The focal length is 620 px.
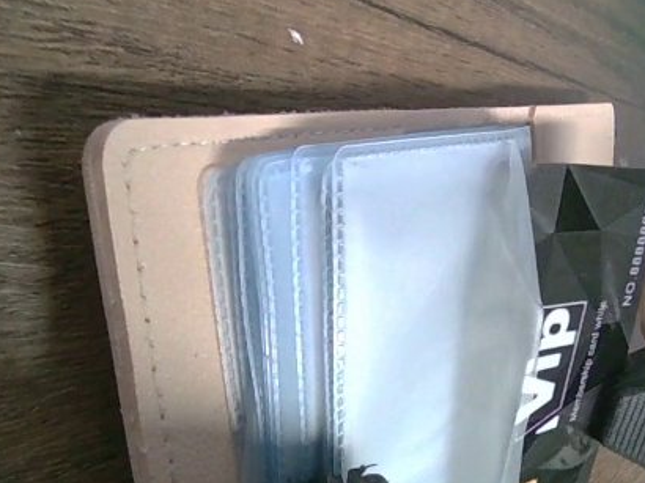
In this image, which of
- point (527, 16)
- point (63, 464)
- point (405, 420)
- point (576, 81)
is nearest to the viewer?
point (63, 464)

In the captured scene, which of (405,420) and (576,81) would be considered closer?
(405,420)

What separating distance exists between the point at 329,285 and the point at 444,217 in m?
0.024

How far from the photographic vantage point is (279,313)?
3.14 inches

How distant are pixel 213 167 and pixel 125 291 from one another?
1.8 cm

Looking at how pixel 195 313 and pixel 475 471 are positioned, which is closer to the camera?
pixel 195 313

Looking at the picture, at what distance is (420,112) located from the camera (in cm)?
10.7

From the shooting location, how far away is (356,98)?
10.7cm

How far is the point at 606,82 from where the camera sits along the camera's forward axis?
0.625 feet

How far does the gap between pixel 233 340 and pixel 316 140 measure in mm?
30

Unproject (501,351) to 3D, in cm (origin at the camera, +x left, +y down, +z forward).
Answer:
(-3.4, 2.1, 11.4)

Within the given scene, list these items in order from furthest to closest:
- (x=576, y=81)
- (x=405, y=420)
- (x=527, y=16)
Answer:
(x=576, y=81), (x=527, y=16), (x=405, y=420)

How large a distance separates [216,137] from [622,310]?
101 millimetres

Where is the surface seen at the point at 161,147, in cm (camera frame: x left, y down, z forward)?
(1.8, -1.0, 7.0)

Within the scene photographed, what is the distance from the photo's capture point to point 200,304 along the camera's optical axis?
7.5 cm

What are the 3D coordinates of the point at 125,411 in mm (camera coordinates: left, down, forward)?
(23, 20, 72)

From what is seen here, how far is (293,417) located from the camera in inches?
3.28

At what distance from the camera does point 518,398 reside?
0.395ft

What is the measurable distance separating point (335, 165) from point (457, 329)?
41mm

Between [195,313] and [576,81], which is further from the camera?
[576,81]

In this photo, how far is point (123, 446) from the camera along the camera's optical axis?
3.05 inches

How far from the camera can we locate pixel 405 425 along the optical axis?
0.099 metres

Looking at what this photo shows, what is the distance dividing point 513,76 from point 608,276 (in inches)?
2.06
